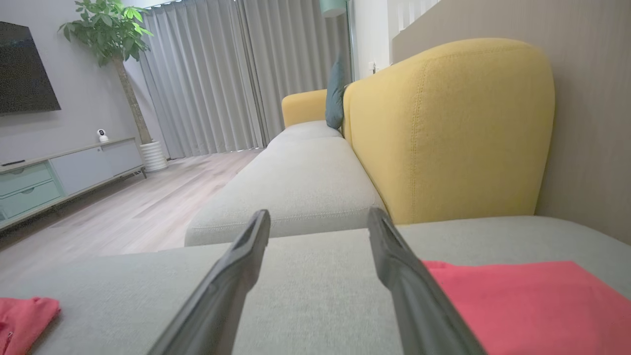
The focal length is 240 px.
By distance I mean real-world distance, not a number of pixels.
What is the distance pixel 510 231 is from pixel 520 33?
498 mm

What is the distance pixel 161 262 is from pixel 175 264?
3.8 centimetres

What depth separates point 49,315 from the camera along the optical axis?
0.296 metres

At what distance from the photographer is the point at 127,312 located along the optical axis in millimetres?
310

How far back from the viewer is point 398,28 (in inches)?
59.77

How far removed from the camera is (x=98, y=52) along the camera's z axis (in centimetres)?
261.4

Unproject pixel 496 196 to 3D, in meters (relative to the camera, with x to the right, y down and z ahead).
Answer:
(0.387, -0.001, 0.514)

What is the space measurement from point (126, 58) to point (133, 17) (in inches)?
18.92

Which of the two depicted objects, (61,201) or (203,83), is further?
(203,83)

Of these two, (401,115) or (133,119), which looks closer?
(401,115)

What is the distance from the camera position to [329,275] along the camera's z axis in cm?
32.3

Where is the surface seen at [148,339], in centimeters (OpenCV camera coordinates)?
(-18.7, 16.0, 26.3)

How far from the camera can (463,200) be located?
521mm

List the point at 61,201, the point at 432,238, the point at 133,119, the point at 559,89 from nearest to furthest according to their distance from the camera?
the point at 432,238, the point at 559,89, the point at 61,201, the point at 133,119

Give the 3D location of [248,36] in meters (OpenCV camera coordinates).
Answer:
(-0.931, -2.202, 3.291)

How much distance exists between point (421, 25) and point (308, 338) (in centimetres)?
135.8

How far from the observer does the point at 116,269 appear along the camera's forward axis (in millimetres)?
434

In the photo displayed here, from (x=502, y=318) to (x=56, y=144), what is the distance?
3.302 metres

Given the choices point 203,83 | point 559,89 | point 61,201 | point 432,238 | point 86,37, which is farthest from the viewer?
point 203,83

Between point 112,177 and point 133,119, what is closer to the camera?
point 112,177

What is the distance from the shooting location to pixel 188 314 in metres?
0.062

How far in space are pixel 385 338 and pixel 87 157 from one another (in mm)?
2948

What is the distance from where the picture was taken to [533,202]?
1.721 feet
